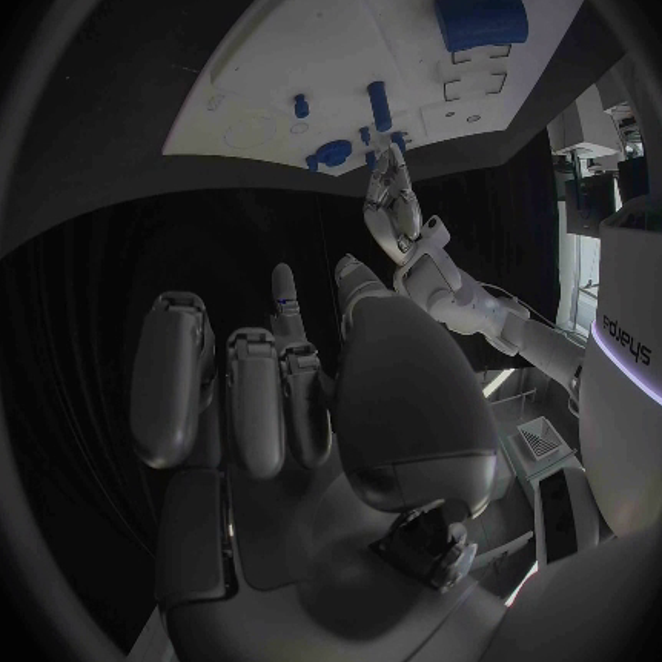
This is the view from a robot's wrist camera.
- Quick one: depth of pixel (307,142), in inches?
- 9.8in
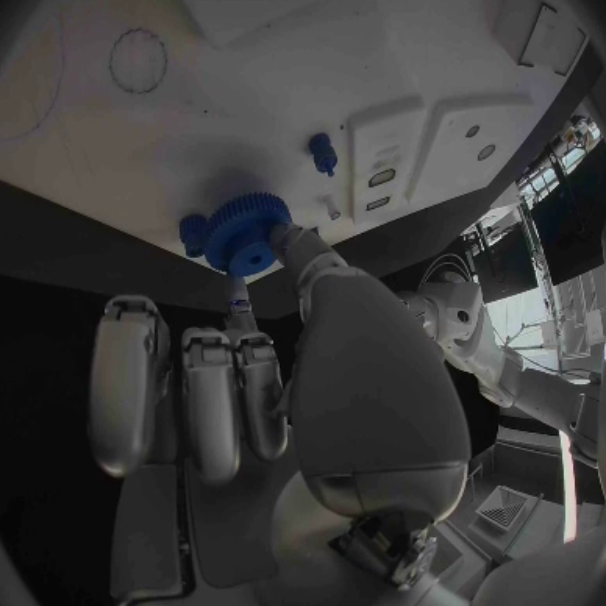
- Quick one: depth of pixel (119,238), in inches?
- 4.6in
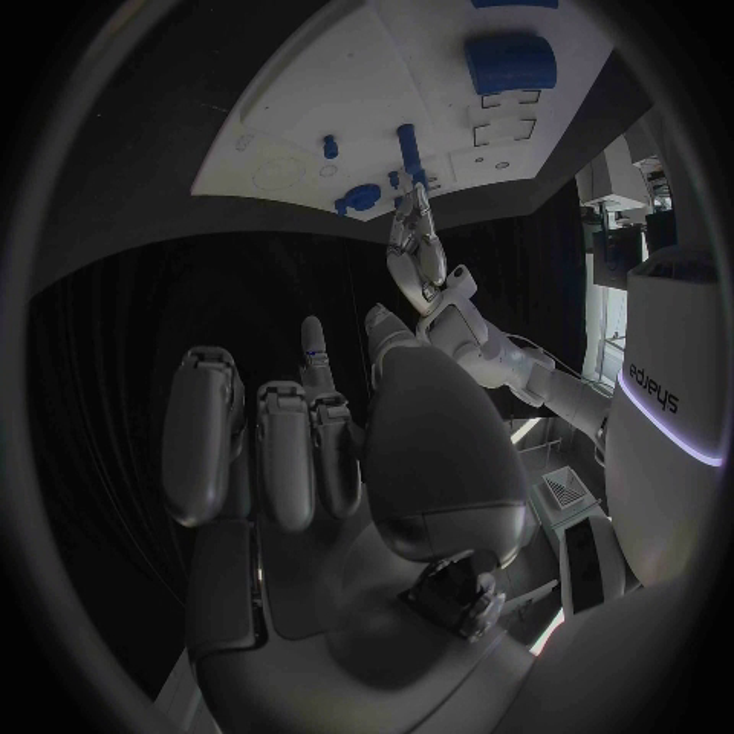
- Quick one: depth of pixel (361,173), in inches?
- 9.5in
